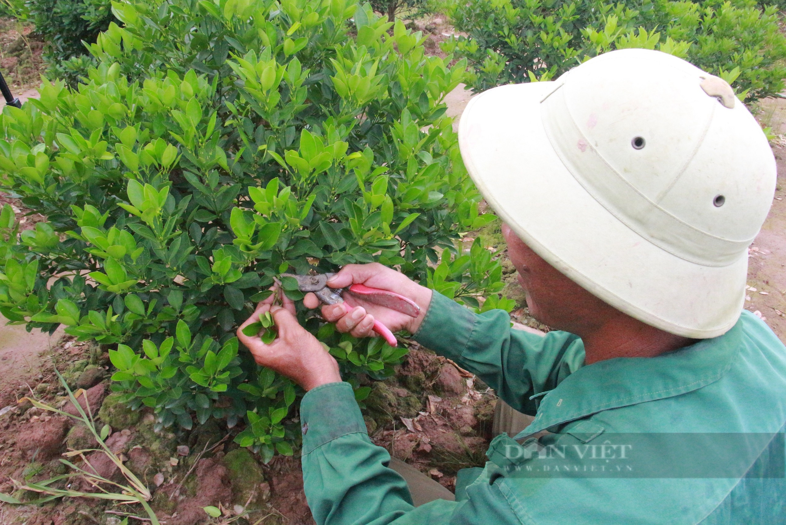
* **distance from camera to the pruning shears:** 40 inches
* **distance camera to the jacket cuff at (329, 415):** 35 inches
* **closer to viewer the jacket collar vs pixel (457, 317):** the jacket collar
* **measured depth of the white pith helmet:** 29 inches
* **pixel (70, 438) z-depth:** 44 inches
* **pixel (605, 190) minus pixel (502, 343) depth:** -12 inches
